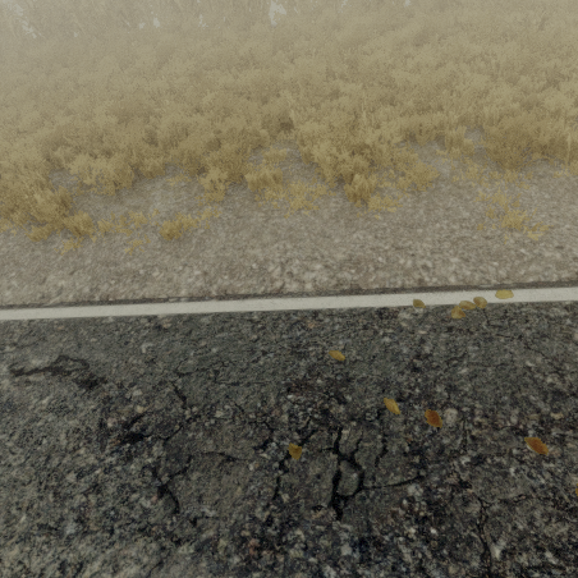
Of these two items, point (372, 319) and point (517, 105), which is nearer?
point (372, 319)

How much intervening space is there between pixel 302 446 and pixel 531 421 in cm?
170

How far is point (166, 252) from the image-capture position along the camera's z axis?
5.43 metres

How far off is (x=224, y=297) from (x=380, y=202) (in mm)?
2456

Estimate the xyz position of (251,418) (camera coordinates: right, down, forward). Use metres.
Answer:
(-0.32, 1.06, 3.51)

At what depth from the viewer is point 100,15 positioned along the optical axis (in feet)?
40.5

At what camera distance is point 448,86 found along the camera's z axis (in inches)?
273

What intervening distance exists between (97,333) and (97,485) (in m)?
1.65

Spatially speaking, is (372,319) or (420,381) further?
(372,319)

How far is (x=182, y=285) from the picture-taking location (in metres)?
4.93

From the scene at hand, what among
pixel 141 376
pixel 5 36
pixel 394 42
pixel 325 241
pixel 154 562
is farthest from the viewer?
pixel 5 36

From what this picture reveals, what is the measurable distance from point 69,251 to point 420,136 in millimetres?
5453

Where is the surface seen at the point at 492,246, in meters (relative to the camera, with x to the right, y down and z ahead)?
(2.28, -0.50, 4.64)

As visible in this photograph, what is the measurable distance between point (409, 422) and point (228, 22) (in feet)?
43.5

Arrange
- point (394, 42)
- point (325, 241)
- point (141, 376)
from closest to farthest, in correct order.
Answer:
1. point (141, 376)
2. point (325, 241)
3. point (394, 42)

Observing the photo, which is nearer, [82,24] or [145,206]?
[145,206]

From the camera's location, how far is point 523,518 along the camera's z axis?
2.79 metres

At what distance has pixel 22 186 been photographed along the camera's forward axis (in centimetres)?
614

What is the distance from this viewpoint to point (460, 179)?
18.0ft

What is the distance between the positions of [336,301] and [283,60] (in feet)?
25.0

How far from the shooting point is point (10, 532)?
3.18 m

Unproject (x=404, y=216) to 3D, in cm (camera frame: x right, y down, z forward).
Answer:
(146, -93, 518)

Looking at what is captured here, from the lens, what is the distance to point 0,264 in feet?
19.1
